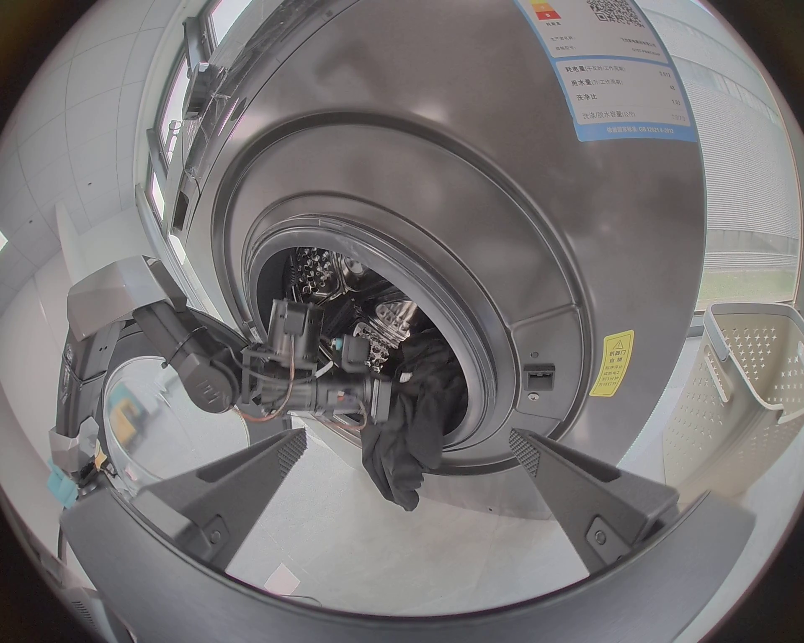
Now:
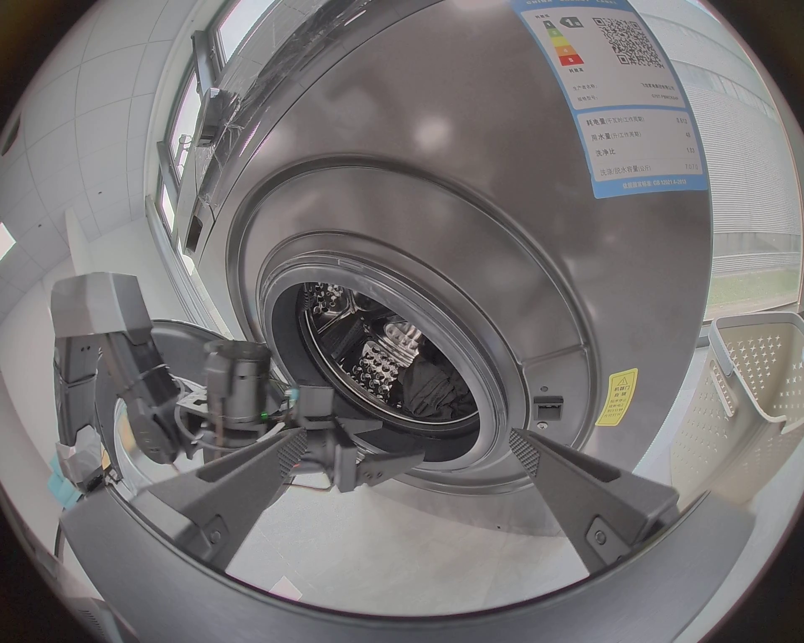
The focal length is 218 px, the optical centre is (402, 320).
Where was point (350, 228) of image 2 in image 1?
[333, 187]
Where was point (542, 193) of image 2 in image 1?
[526, 140]
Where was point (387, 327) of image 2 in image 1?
[378, 307]
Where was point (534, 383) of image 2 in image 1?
[523, 348]
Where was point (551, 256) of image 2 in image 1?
[538, 206]
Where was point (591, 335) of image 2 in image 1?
[583, 293]
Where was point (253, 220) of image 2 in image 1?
[238, 189]
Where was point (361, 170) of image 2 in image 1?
[344, 126]
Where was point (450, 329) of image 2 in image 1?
[436, 290]
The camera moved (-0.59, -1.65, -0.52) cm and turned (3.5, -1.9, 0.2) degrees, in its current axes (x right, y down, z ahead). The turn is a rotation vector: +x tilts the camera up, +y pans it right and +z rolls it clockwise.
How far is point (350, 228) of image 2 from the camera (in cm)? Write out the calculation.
In image 1: (333, 187)
Lens distortion: too large to triangulate
Depth ≈ 13.2 cm
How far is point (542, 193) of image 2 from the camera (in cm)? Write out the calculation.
In image 1: (526, 140)
Lens distortion: too large to triangulate
Depth ≈ 7.4 cm
